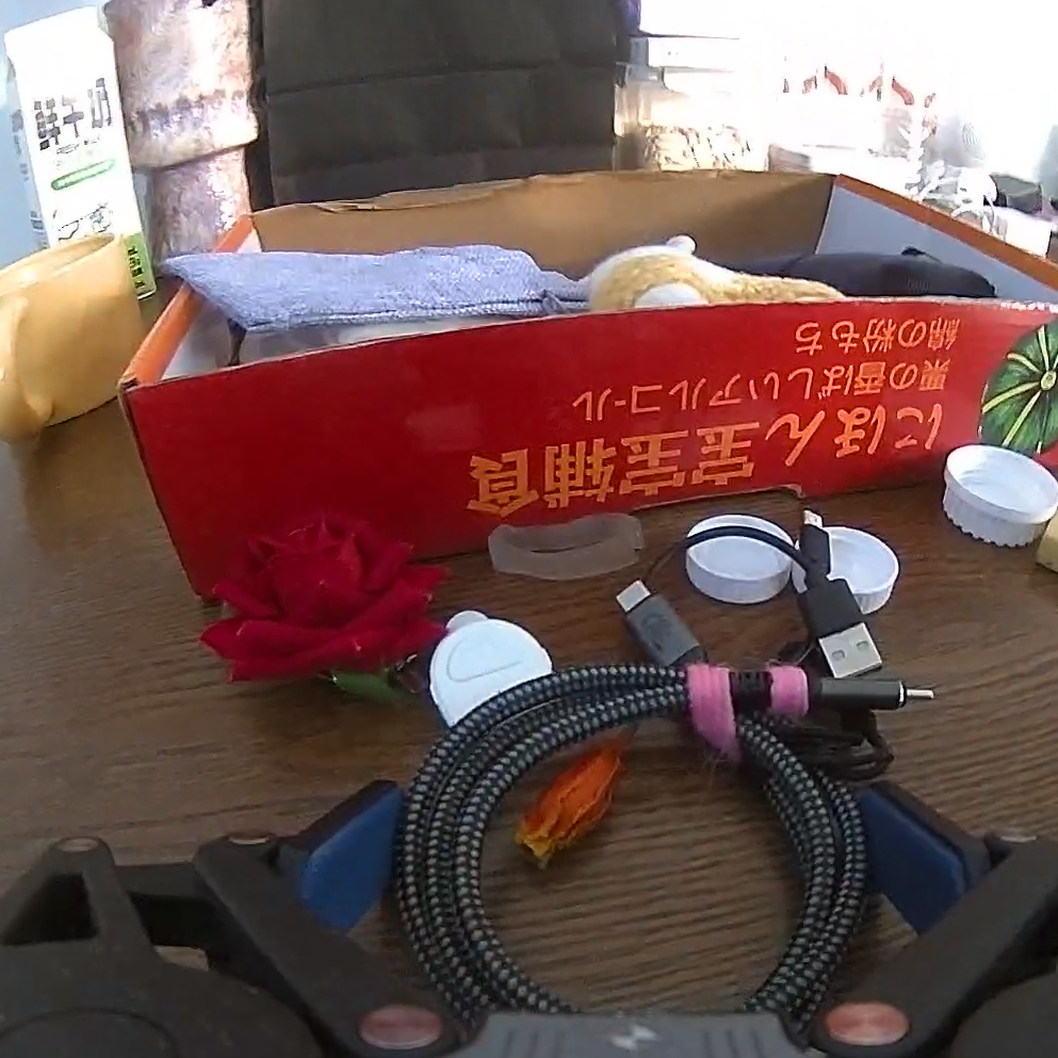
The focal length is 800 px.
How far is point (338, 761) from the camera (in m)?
0.17
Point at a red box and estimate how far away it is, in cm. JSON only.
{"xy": [442, 434], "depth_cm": 19.8}
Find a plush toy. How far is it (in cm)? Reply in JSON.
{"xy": [650, 275], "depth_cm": 25.4}
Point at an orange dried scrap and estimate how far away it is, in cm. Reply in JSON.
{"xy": [573, 803], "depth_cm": 15.3}
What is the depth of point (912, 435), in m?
0.25
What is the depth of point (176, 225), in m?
0.47
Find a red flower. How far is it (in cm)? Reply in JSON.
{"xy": [319, 597], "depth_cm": 17.1}
